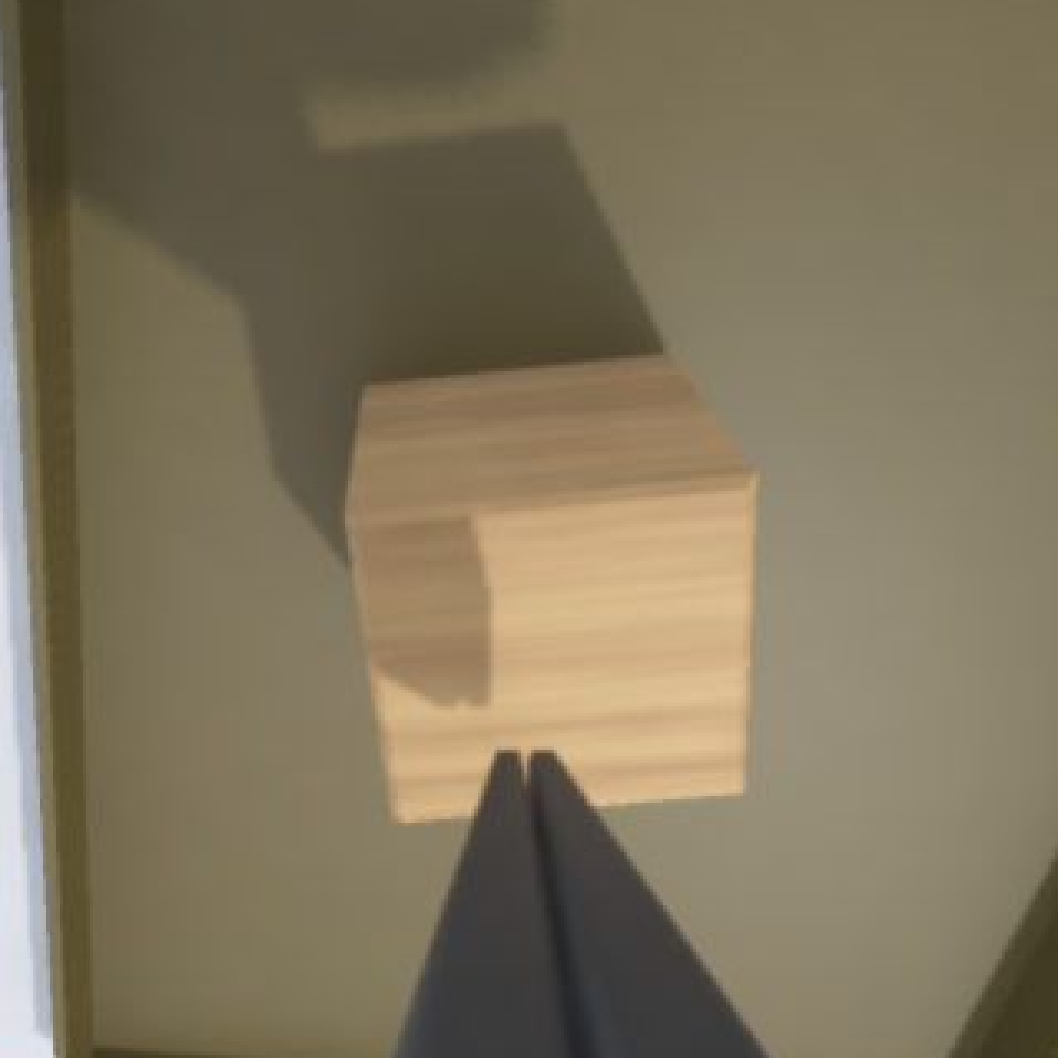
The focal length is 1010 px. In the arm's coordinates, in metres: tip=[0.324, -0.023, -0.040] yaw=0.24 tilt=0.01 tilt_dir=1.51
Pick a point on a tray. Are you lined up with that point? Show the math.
Tray: at (751, 197)
Spot straight below the gripper: (512, 721)
Gap right in the image ~ 0.036 m
Gap up in the image ~ 0.055 m
Image right, in the arm's axes = (cos(yaw), sin(yaw)) = (cos(0.24), sin(0.24)) = (0.971, 0.238)
Image up, in the arm's axes = (-sin(yaw), cos(yaw)) = (-0.238, 0.971)
Move = gap right * image right + gap up * image up = 0.036 * (0.971, 0.238) + 0.055 * (-0.238, 0.971) = (0.022, 0.062) m
Goal = tip + move = (0.324, -0.023) + (0.022, 0.062) = (0.346, 0.039) m
Length of the move = sqrt(0.022**2 + 0.062**2) = 0.066 m
Lined up (within 0.02 m)? 0.066 >= 0.02, so no
